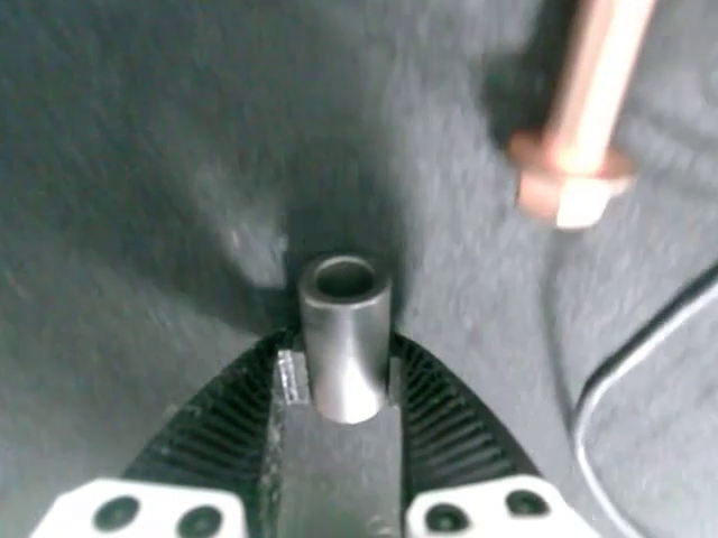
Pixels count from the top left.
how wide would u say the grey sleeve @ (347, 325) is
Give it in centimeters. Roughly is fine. 2 centimeters
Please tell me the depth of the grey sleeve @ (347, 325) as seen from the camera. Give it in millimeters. 104 millimeters
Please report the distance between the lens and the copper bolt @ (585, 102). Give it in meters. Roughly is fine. 0.09 meters
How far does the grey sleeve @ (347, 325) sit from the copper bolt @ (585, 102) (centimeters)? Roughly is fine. 6 centimeters
